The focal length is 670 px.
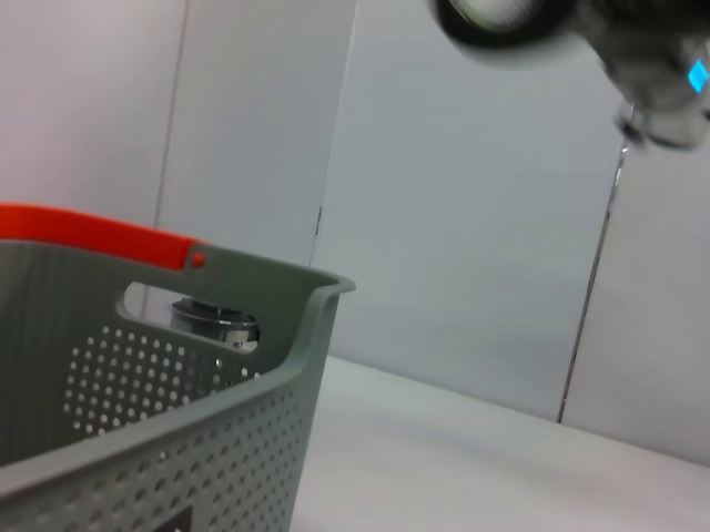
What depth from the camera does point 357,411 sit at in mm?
771

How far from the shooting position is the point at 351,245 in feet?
3.243

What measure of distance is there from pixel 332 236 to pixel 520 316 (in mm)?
295

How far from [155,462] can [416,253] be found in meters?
0.739

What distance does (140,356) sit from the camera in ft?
1.522

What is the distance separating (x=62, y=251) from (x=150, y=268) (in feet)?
0.217

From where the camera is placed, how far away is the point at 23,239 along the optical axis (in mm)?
462

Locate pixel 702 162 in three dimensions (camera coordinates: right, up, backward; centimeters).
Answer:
(41.6, 12.7, -80.1)

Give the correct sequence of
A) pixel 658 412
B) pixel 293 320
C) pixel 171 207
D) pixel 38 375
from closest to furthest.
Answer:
pixel 293 320
pixel 38 375
pixel 171 207
pixel 658 412

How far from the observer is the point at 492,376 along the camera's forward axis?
91.2cm

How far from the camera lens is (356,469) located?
0.614 m

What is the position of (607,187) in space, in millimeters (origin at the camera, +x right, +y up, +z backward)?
(322, 103, -846)

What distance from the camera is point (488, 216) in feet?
2.974

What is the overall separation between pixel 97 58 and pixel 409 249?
521 millimetres

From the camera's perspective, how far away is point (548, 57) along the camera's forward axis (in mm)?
869

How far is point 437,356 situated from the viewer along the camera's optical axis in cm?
94.1

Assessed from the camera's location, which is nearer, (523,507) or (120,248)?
(120,248)

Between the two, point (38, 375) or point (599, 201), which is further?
point (599, 201)

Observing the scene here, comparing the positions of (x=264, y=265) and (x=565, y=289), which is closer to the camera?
(x=264, y=265)

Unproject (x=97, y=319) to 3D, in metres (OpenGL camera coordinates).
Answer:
(-0.174, -0.034, -0.472)

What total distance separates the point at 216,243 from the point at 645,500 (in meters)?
0.516

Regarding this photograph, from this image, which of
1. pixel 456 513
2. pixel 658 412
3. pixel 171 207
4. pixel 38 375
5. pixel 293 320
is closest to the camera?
pixel 293 320

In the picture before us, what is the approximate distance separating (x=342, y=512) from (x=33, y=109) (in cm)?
38.1
